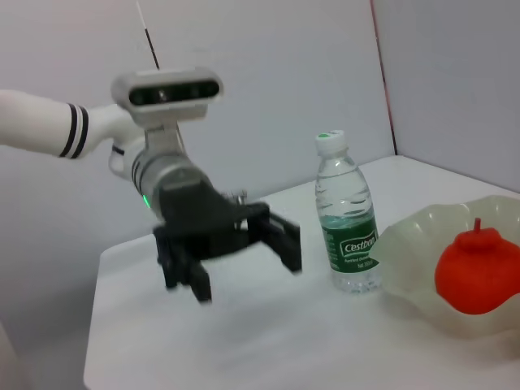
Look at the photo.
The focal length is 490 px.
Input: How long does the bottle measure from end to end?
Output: approx. 18.5 centimeters
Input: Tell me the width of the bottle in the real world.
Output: approx. 6.0 centimeters
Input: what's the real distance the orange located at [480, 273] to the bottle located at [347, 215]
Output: approx. 13.7 centimeters
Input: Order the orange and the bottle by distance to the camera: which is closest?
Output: the orange
